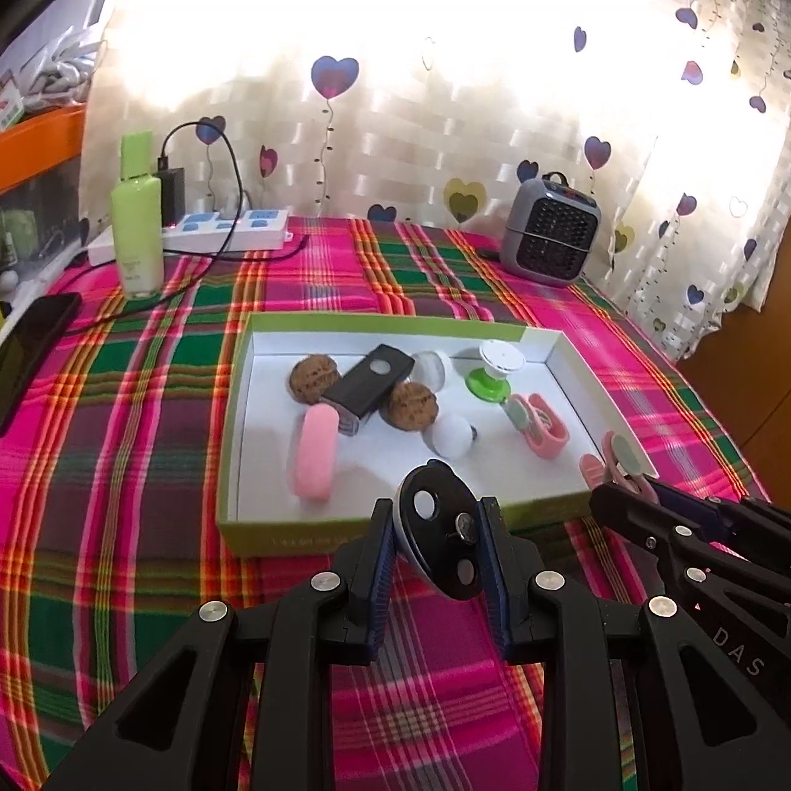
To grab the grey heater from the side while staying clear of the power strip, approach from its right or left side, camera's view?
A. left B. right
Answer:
B
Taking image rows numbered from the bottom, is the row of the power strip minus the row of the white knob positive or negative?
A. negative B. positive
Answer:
B
